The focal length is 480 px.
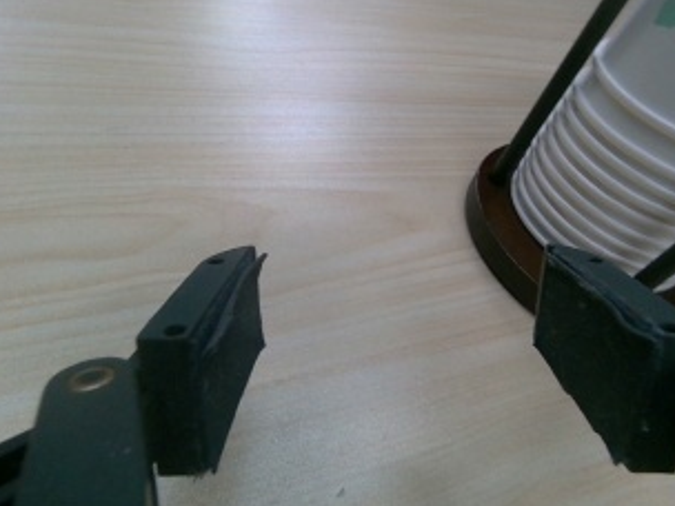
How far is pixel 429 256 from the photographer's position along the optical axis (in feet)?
0.563

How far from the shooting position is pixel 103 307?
0.132 meters

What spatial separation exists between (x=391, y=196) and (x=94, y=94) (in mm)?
123

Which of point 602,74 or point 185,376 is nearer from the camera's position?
point 185,376

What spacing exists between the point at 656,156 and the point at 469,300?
0.069m

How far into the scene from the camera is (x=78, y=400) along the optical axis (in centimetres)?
6.1

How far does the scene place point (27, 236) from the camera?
141mm

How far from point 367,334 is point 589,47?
4.33 inches

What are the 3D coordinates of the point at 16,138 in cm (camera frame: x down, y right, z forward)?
(-3.9, -10.9, 16.5)

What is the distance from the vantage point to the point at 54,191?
0.506 ft

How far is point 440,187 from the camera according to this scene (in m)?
0.199

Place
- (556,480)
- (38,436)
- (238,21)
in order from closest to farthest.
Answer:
(38,436)
(556,480)
(238,21)

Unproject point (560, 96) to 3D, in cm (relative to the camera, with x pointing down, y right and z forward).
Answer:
(-5.2, 7.4, 15.6)

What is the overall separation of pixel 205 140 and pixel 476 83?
163 mm

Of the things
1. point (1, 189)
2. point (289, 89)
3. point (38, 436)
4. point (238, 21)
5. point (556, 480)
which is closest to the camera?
point (38, 436)

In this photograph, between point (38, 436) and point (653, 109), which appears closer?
point (38, 436)

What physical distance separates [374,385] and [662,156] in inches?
4.03

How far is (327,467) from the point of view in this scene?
118 mm

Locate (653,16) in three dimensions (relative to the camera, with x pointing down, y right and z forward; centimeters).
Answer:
(-6.4, 8.6, 12.6)

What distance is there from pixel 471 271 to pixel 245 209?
0.083 m

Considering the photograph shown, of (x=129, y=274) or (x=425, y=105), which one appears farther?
(x=425, y=105)

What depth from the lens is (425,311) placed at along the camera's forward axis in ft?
0.508

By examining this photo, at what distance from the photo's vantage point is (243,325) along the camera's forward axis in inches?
3.40
